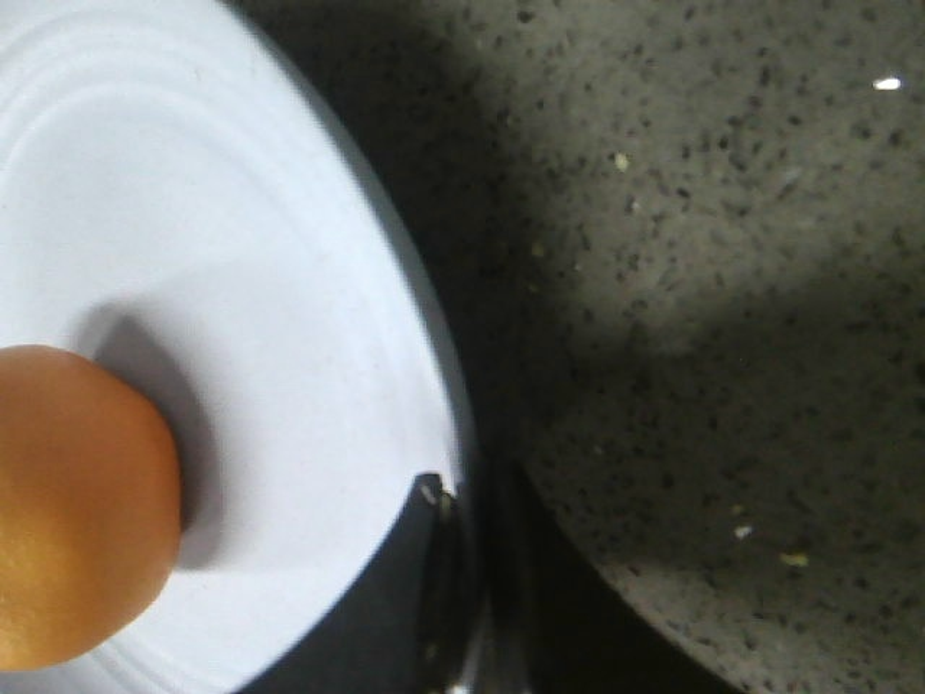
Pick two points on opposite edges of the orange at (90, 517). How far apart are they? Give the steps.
Real span ≈ 6.2 cm
Edges: (90, 362), (90, 648)
Span in the image = 648 - 362 = 286 px
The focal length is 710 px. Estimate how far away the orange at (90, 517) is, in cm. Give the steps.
Distance = focal length * real span / span in the image = 710 * 6.2 / 286 = 15.4 cm
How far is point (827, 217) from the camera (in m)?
0.11
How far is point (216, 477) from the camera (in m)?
0.17
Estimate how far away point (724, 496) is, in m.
0.12
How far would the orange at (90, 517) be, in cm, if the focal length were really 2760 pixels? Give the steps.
Distance = focal length * real span / span in the image = 2760 * 6.2 / 286 = 59.8 cm
